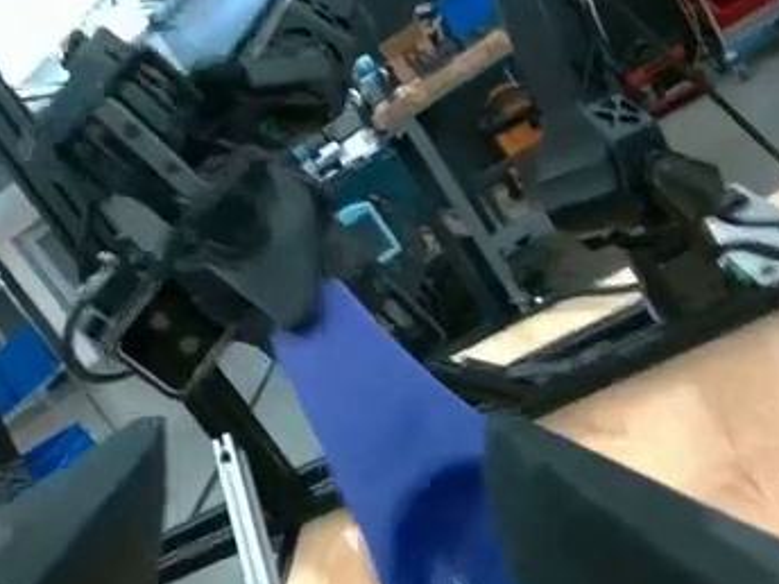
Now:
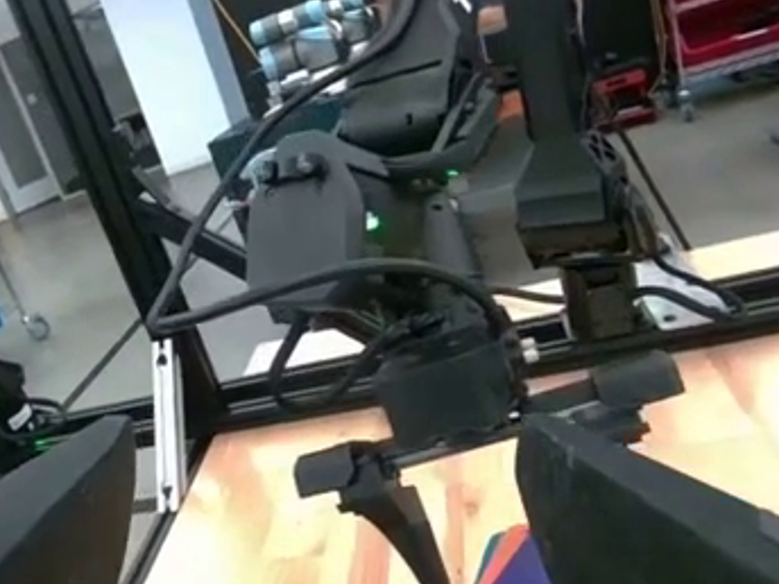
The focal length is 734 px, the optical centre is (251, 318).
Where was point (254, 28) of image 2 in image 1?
hidden
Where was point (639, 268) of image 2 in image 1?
[712, 227]
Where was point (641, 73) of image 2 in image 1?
[679, 49]
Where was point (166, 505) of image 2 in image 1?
out of view
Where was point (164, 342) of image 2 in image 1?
[223, 438]
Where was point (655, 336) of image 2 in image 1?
[757, 295]
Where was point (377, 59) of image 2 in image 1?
moved
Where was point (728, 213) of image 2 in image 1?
out of view
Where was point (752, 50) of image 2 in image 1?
out of view
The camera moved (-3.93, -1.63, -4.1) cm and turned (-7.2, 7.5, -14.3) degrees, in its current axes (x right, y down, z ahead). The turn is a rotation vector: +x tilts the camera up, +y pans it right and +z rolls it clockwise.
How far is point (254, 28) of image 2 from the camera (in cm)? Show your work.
Same point in image 1: hidden, so can't triangulate
Depth by eye: about 251.6 cm
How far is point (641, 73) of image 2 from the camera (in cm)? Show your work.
Same point in image 1: (679, 49)
Lens distortion: small
With the camera's turn undone = (679, 49) rotated by (7.2, -7.5, 14.3) degrees = (636, 66)
Parallax in y = 66 - 73 = -7 px, too small to triangulate
Depth by eye: about 367.5 cm
